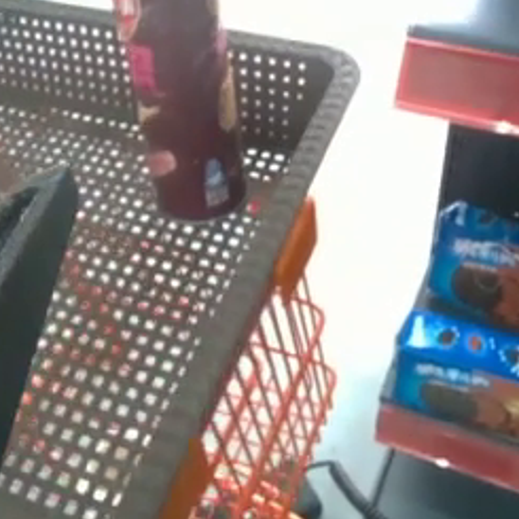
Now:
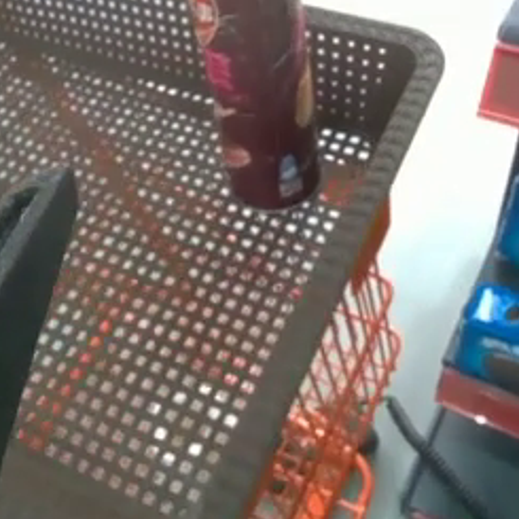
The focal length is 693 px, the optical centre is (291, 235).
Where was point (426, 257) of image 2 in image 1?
[361, 318]
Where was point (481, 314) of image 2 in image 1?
[415, 340]
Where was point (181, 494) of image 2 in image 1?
[106, 502]
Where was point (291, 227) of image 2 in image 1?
[218, 238]
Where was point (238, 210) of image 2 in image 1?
[164, 224]
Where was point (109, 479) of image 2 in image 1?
[28, 493]
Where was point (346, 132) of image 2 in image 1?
[270, 150]
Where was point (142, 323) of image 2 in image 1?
[66, 335]
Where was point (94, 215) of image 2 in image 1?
hidden
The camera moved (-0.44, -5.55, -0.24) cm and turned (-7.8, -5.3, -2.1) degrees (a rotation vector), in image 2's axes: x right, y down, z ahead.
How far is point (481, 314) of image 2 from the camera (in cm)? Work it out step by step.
Same point in image 1: (415, 340)
Lens distortion: small
Without the rotation = (415, 340) rotated by (7.8, 5.3, 2.1) degrees = (478, 252)
Disparity in y = 252 − 314 = -62 px
Pixels from centre = 252 − 235 = 17 px
Depth = (focal length × move down − pixels from centre × move ahead) / disparity = (693 × (-5.55) − 17 × (-0.24)) / (-62) = (-3846.15 − (-4.08)) / (-62) = -3842.07 / (-62) = 62.0 cm
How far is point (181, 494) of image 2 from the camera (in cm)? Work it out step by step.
Same point in image 1: (106, 502)
Lens distortion: small
Without the rotation = (106, 502) rotated by (7.8, 5.3, 2.1) degrees = (172, 389)
Disparity in y = 389 − 494 = -105 px
Pixels from centre = 389 − 235 = 154 px
Depth = (focal length × move down − pixels from centre × move ahead) / disparity = (693 × (-5.55) − 154 × (-0.24)) / (-105) = (-3846.15 − (-36.96)) / (-105) = -3809.19 / (-105) = 36.3 cm
